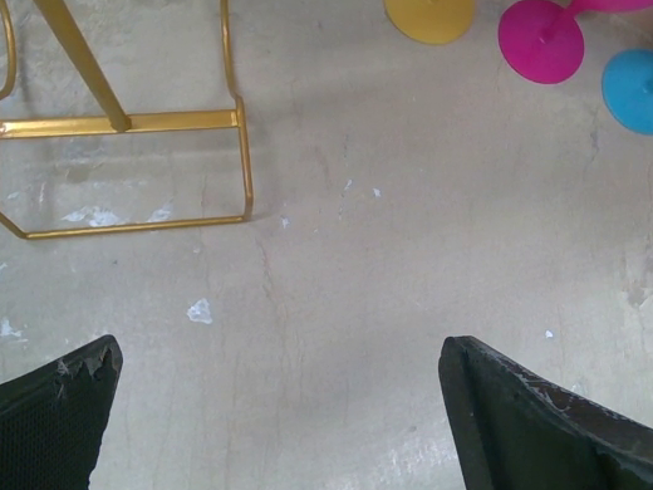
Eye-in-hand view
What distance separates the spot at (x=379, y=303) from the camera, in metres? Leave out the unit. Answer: 0.384
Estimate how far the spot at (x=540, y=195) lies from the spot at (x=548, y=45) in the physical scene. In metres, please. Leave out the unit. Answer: 0.126
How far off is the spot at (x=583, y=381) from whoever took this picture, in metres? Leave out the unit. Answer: 0.397
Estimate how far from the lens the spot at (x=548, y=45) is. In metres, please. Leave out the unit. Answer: 0.440
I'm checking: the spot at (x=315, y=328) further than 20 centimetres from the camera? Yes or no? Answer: Yes.
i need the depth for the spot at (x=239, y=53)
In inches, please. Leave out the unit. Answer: 15.7
